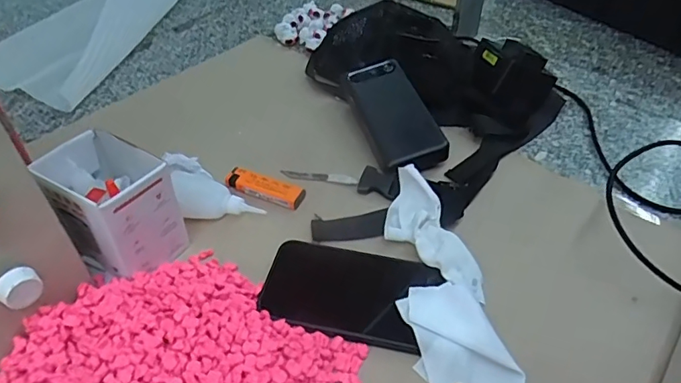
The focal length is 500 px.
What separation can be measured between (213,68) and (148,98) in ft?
0.38

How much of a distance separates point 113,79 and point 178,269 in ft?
1.19

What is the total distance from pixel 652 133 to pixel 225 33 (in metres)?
0.59

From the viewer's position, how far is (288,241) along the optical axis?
44.8 cm

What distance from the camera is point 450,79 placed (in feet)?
1.87

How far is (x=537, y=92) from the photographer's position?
577 mm

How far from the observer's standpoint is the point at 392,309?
0.40 m

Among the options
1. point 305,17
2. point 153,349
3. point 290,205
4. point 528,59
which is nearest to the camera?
point 153,349

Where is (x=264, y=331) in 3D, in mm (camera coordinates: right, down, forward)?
(-55, 101, 368)

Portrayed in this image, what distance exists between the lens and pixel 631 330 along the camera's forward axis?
40.8 centimetres

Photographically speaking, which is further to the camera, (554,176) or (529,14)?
(529,14)

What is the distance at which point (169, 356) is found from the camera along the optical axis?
34.2cm

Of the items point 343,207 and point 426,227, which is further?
point 343,207

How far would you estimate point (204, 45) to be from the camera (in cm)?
73.0

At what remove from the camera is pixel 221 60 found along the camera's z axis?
701 millimetres

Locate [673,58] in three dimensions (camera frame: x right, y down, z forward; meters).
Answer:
(0.484, -0.194, 0.711)

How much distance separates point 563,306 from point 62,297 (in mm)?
407

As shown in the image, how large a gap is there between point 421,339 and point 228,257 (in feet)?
0.60

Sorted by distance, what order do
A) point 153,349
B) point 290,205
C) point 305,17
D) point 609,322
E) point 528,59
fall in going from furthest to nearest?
point 305,17, point 528,59, point 290,205, point 609,322, point 153,349

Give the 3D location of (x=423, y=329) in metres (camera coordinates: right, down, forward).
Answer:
(0.063, 0.104, 0.383)

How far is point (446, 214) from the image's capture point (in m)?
0.47

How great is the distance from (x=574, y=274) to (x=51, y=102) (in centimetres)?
61.0

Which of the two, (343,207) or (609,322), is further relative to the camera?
(343,207)
